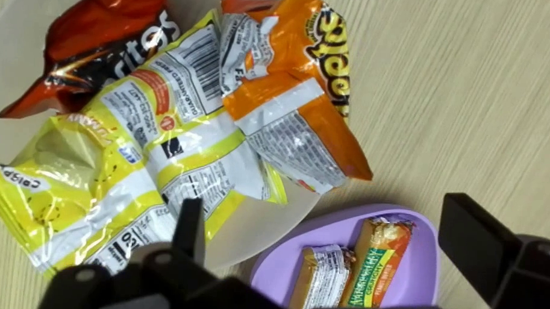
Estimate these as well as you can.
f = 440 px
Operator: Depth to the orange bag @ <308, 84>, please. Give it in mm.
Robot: about 207 millimetres
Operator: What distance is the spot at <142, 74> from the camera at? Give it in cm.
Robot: about 21.3 centimetres
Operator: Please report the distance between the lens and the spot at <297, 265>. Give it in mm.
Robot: about 414 millimetres
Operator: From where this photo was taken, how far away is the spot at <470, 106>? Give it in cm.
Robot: about 39.4 centimetres
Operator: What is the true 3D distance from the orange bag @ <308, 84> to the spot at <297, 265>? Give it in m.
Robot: about 0.249 metres
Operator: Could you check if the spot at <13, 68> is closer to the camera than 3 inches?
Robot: no
